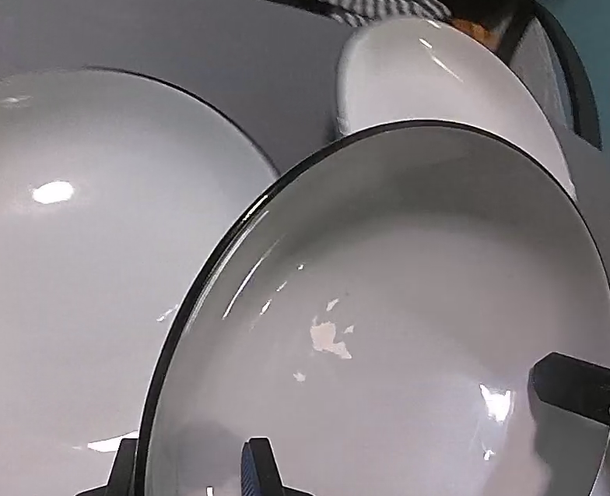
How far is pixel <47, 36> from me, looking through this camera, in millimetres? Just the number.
206

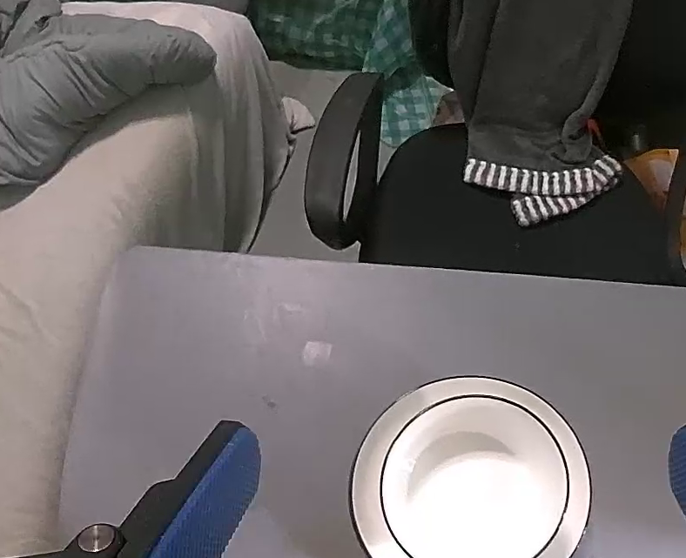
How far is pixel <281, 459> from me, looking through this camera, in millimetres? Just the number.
395

